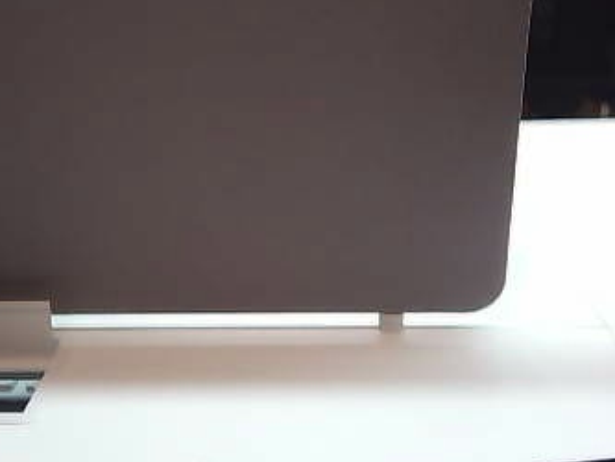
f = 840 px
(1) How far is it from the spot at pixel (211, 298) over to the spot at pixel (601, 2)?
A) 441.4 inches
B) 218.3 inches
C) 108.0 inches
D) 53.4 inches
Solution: C
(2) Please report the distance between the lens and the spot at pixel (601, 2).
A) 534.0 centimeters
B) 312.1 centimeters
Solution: B
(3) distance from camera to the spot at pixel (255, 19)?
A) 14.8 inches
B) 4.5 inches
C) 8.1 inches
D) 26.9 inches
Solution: D
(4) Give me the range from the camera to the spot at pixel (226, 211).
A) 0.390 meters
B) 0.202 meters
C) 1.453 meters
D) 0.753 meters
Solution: D
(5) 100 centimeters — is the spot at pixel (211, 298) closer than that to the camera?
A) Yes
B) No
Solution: A
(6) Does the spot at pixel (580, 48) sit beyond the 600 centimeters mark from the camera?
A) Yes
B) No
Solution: B
